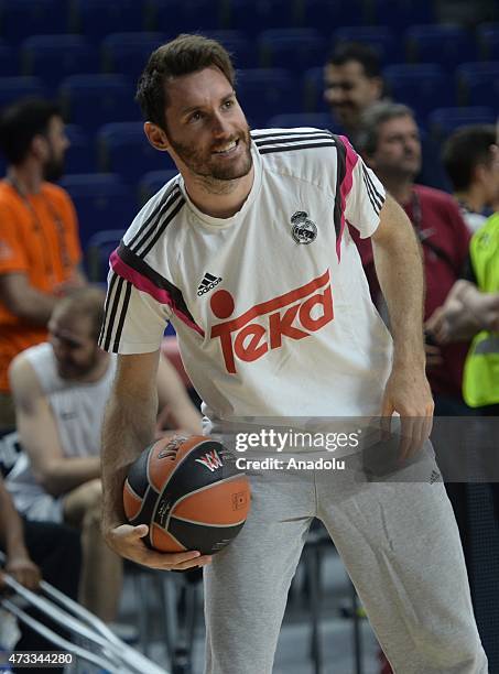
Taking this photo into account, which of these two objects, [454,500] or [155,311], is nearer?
[155,311]

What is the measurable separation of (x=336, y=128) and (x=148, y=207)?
10.5m

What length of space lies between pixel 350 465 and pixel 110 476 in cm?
56

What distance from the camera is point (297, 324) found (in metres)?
5.34

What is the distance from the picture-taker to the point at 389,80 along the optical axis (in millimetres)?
17847

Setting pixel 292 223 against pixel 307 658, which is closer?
pixel 292 223

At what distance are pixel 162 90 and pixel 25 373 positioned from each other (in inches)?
160

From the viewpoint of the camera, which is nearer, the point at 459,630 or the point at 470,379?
the point at 459,630

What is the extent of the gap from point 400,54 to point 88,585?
12145mm

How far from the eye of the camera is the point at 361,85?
36.2ft

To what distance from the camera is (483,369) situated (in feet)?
26.1

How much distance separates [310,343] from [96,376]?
3947mm

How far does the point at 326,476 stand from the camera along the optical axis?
5424 mm

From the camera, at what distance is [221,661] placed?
5237 millimetres

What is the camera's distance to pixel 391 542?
5378 mm

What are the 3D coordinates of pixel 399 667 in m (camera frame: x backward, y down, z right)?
(-5.50, 0.76, 0.34)

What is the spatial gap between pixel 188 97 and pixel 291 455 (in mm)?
871

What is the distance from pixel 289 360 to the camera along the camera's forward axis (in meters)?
5.39

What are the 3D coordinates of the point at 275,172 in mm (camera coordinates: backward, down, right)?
(-5420, -371, 59)

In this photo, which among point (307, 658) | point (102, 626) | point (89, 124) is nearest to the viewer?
point (102, 626)

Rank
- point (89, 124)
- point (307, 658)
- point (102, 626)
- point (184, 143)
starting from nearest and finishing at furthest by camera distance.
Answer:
point (184, 143) → point (102, 626) → point (307, 658) → point (89, 124)

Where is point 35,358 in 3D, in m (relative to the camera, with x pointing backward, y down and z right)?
(-9.28, 0.08, -0.82)

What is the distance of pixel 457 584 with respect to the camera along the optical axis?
5.34 meters
